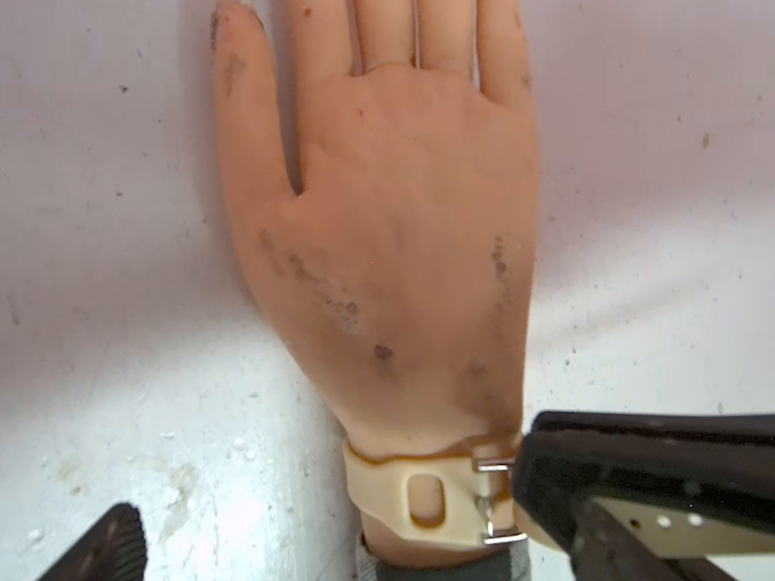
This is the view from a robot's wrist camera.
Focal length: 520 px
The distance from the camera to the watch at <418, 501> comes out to 14.1 cm.
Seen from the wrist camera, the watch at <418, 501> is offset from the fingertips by 1.9 cm to the right.
